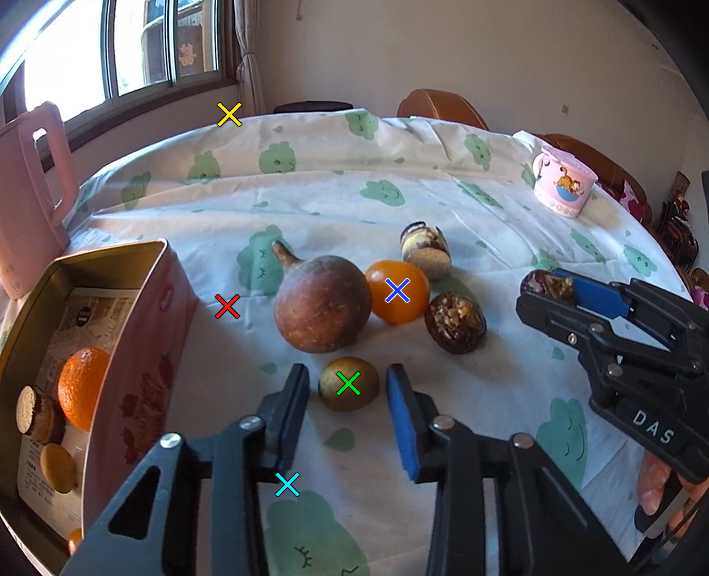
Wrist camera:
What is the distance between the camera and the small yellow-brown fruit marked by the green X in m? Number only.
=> 0.11
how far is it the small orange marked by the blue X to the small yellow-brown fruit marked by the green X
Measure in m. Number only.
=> 0.06
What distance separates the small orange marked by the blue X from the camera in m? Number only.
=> 0.14
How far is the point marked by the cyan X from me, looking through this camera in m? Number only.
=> 0.10
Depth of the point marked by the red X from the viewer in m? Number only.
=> 0.16
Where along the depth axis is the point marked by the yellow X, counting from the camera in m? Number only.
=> 1.55
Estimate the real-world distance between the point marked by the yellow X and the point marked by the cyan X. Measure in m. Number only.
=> 2.26
